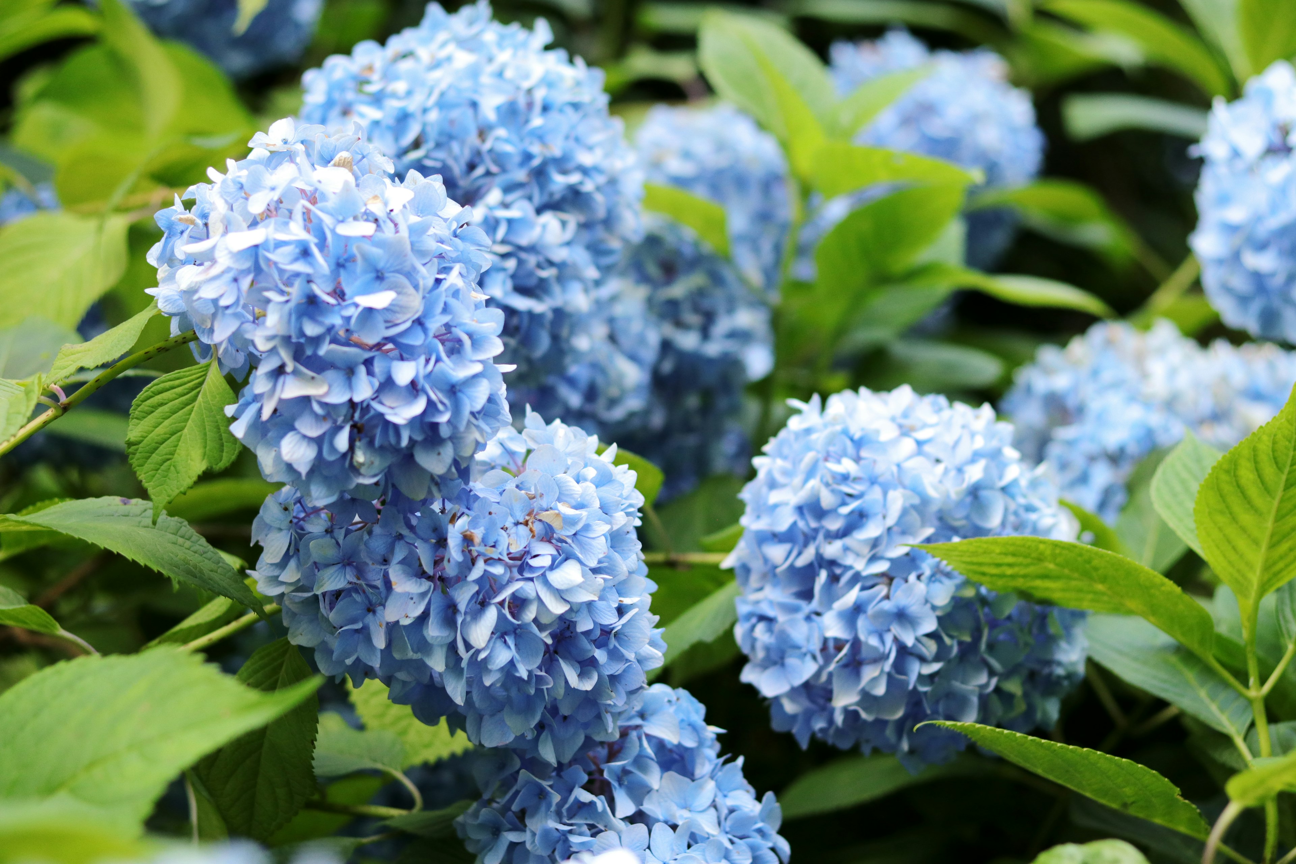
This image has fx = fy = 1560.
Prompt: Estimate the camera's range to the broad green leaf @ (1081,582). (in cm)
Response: 64.1cm

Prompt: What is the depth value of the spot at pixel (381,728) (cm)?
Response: 69.9cm

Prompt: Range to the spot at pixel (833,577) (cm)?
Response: 67.1cm

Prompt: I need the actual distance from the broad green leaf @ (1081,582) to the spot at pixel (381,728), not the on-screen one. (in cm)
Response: 31.1cm

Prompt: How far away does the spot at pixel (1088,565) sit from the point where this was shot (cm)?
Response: 63.4cm

